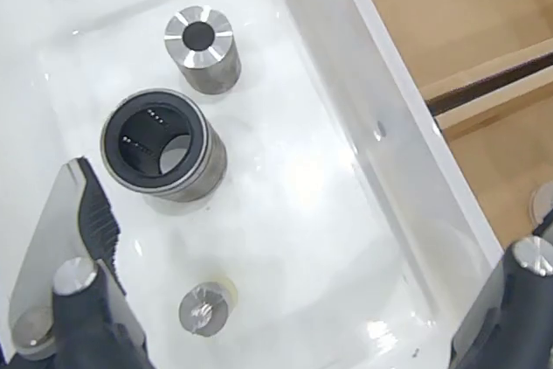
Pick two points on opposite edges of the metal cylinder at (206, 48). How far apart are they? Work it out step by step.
Real size ≈ 3.5 cm
Edge pixels: (177, 63), (234, 35)
Size in the image = √((234 - 177)² + (63 - 35)²) = 64 px
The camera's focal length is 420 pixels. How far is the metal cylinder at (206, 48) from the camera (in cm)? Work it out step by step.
Distance from the camera = focal length · real size / size in the image = 420 · 3.5 / 64 = 23.0 cm
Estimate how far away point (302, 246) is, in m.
0.26
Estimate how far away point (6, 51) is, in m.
0.26
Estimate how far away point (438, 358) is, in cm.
25.0
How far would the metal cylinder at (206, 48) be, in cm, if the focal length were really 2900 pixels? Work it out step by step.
Distance from the camera = focal length · real size / size in the image = 2900 · 3.5 / 64 = 158.6 cm
